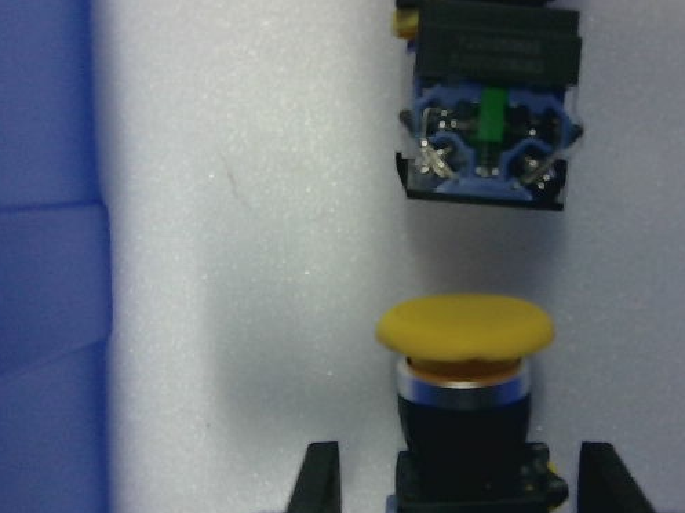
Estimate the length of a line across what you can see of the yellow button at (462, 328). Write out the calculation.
Actual span ≈ 4.1 cm
Opposite edges: (378, 328), (551, 328)
Span in pixels = 551 − 378 = 173 px
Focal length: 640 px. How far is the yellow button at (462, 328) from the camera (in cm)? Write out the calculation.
Distance from the camera = focal length × actual span ÷ span in pixels = 640 × 4.1 ÷ 173 = 15.2 cm
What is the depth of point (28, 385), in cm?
12.8
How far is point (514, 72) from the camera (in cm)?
12.4
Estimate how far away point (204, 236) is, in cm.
15.7
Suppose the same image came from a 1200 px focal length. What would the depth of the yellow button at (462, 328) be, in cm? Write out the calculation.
Distance from the camera = focal length × actual span ÷ span in pixels = 1200 × 4.1 ÷ 173 = 28.4 cm
